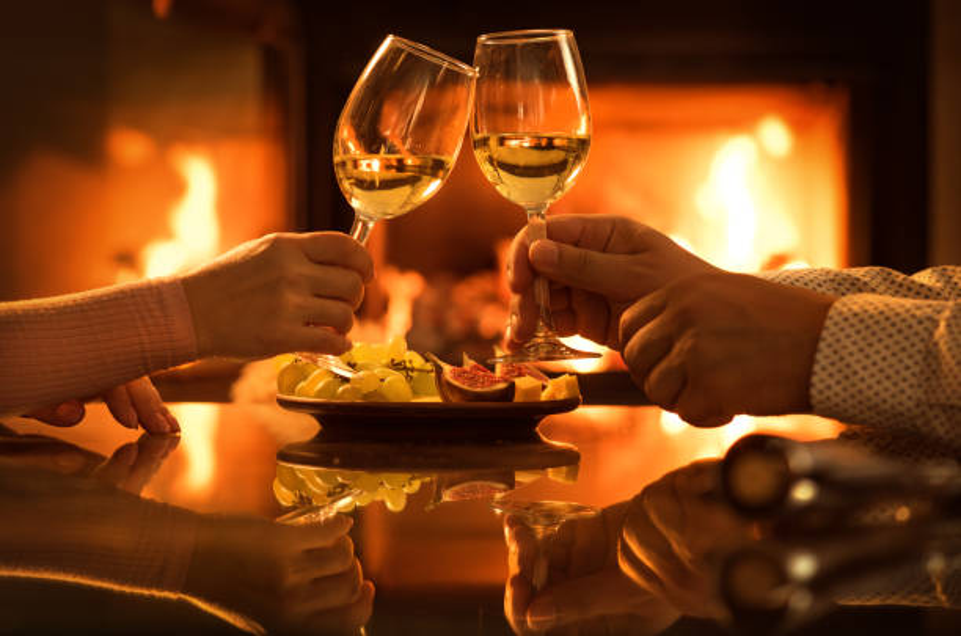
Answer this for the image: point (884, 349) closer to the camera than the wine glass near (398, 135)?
Yes
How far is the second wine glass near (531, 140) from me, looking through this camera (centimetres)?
109.6 cm
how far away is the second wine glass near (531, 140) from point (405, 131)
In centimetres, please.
8.8 cm
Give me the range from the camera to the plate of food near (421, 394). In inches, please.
44.3 in
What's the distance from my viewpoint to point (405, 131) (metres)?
1.064 m
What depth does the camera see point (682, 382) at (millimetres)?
963 mm
